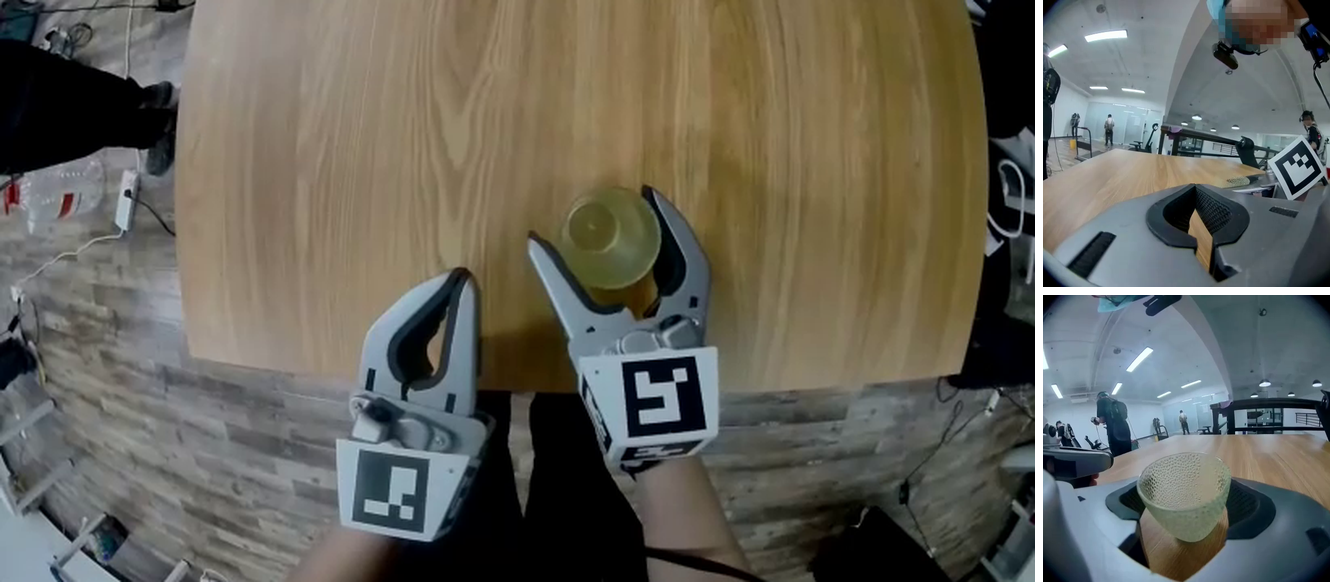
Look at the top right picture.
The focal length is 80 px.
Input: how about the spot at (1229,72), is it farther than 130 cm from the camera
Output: Yes.
